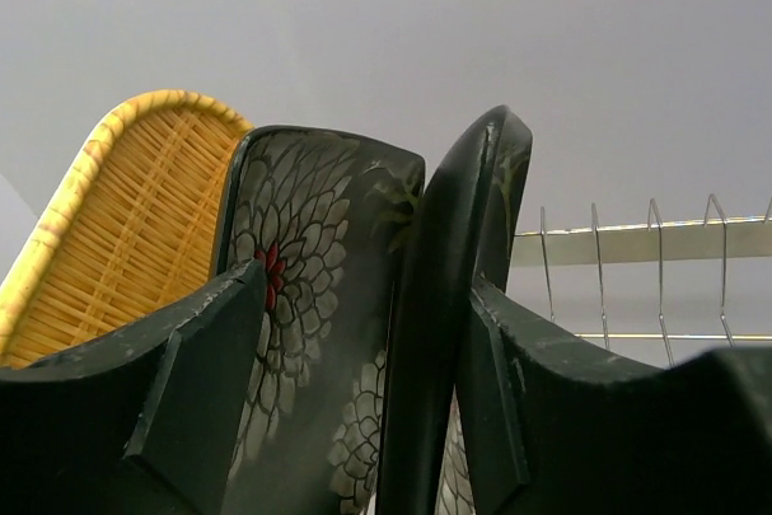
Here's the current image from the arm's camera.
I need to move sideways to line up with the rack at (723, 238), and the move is 8.2 in to the right.
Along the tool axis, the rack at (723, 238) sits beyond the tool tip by 3.5 in.
